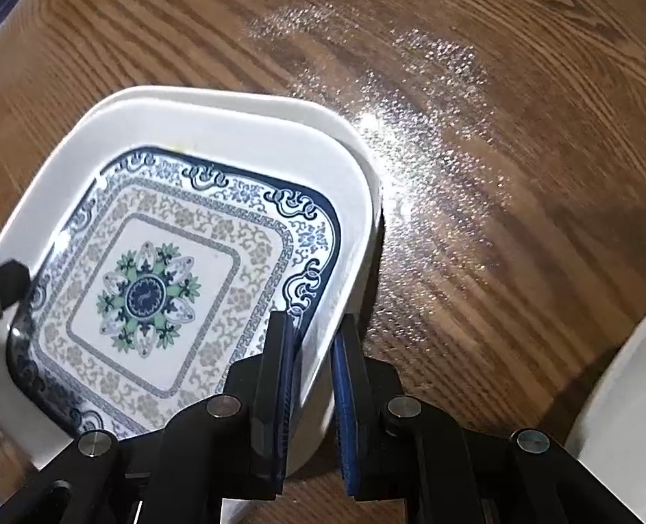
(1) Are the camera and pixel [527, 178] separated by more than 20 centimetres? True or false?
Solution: False
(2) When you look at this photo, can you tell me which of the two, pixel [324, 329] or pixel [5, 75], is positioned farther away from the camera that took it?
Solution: The farther one is pixel [5, 75].
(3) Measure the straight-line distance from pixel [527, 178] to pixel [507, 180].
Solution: Somewhere around 0.9 centimetres.
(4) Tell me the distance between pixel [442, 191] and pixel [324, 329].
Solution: approx 7.3 centimetres
